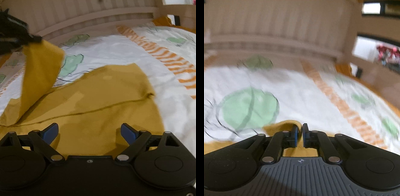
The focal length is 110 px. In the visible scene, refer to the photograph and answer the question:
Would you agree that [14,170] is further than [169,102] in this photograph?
No

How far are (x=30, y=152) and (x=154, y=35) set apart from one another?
2.466ft

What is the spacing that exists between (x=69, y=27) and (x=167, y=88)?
1.139m

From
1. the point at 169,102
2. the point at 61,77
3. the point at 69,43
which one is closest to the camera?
the point at 169,102

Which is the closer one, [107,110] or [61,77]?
[107,110]

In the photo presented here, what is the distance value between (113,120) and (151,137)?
0.094m

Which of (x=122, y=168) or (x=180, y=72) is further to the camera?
(x=180, y=72)

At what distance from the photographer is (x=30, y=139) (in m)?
0.072

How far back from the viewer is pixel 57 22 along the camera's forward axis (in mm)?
927

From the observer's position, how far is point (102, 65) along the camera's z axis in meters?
0.347

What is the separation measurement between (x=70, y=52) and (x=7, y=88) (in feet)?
1.463

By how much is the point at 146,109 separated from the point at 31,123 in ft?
0.784

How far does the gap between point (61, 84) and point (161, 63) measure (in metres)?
0.307

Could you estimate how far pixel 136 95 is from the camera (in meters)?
0.204

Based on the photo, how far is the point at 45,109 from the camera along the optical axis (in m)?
0.246

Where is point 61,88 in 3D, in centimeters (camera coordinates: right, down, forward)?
(-10.1, -2.7, 30.2)

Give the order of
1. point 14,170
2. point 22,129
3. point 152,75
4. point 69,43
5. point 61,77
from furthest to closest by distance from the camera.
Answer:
point 69,43, point 61,77, point 152,75, point 22,129, point 14,170

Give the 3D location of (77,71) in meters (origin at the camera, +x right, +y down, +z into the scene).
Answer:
(-0.068, -0.089, 0.367)

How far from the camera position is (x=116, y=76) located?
0.870ft

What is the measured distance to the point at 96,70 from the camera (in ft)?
1.036

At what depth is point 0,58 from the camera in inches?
34.22

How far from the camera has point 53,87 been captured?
32.8 cm

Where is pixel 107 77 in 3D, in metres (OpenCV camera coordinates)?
(0.023, -0.050, 0.273)
